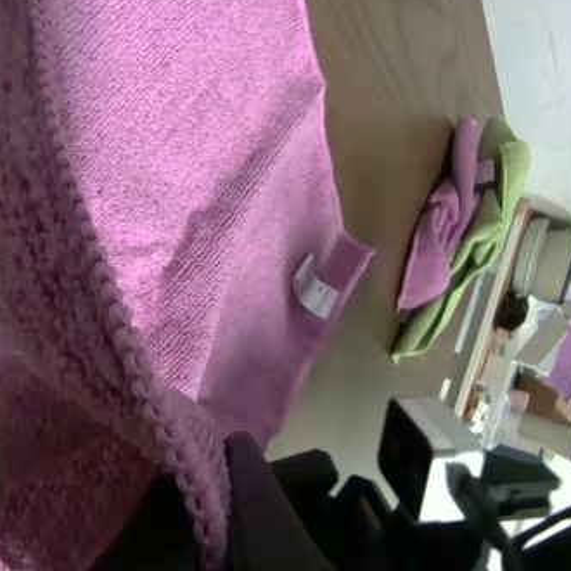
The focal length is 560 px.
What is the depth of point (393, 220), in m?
0.479
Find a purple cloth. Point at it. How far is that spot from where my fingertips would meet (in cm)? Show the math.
Where the fingertips would meet: pixel (204, 459), depth ≈ 9.5 cm
Purple cloth: pixel (454, 199), depth ≈ 52.4 cm
Forward = object depth − fingertip depth = 52.4 − 9.5 = 42.9 cm
Right of the fingertips ≈ 22.9 cm
Down from the fingertips ≈ -9.1 cm
Straight-line distance = √(forward² + right² + down²) = √(42.9² + 22.9² + (-9.1)²) = 49.5 cm
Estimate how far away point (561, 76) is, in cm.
68.1
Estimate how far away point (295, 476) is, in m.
0.279
